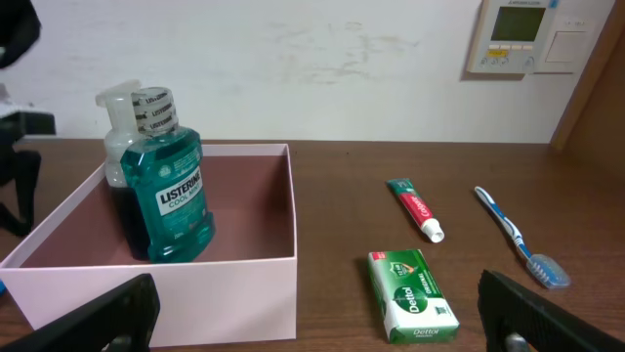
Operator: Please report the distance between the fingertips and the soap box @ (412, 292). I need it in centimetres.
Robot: About 21.0 cm.
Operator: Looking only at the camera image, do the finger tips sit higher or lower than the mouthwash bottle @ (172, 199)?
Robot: Lower.
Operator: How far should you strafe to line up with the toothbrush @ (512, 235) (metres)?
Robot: Right: 0.242 m.
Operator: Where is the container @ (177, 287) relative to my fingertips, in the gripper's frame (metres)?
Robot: Left: 0.091 m / down: 0.088 m / forward: 0.091 m.
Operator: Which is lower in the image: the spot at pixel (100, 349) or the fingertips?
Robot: The spot at pixel (100, 349).
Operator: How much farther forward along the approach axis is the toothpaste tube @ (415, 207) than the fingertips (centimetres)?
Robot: About 28.1 cm.
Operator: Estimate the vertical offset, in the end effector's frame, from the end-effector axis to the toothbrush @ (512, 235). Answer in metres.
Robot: Down: 0.152 m.
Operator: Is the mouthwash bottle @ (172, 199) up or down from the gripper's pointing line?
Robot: Down.
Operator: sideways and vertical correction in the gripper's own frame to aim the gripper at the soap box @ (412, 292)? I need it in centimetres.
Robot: Right: 8.8 cm / down: 13.5 cm.
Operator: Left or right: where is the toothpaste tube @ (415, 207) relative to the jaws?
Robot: Right.
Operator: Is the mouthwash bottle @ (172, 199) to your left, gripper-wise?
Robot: Yes.
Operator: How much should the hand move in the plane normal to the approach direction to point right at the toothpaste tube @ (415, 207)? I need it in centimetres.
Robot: Right: 13.4 cm / down: 13.6 cm.
